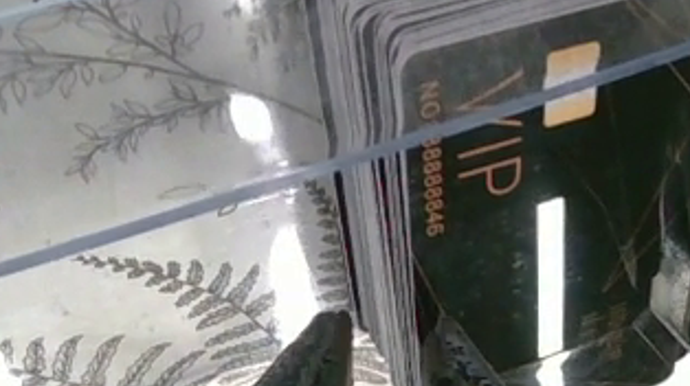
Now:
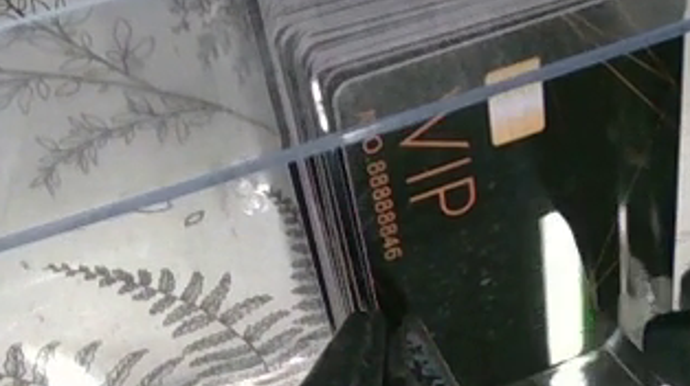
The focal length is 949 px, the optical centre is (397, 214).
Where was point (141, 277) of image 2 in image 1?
[170, 269]
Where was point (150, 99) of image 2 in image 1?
[195, 86]
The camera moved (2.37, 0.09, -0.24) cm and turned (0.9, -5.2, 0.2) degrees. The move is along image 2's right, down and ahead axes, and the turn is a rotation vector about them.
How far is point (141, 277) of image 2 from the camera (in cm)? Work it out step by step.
In image 1: (170, 269)
Lens distortion: small
Without the rotation = (170, 269) rotated by (-0.9, 5.2, -0.2) degrees = (259, 284)
Disparity in x = 259 - 141 = 118 px
Pixels from centre = 259 - 397 = -138 px
Depth = (focal length * move right - pixels from centre * move ahead) / disparity = (949 * 2.37 - (-138) * (-0.24)) / 118 = (2249.13 - 33.12) / 118 = 2216.01 / 118 = 18.8 cm
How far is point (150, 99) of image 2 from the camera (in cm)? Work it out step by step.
In image 1: (195, 86)
Lens distortion: small
Without the rotation = (195, 86) rotated by (-0.9, 5.2, -0.2) degrees = (283, 103)
Disparity in x = 283 - 150 = 133 px
Pixels from centre = 283 - 397 = -114 px
Depth = (focal length * move right - pixels from centre * move ahead) / disparity = (949 * 2.37 - (-114) * (-0.24)) / 133 = (2249.13 - 27.36) / 133 = 2221.77 / 133 = 16.7 cm
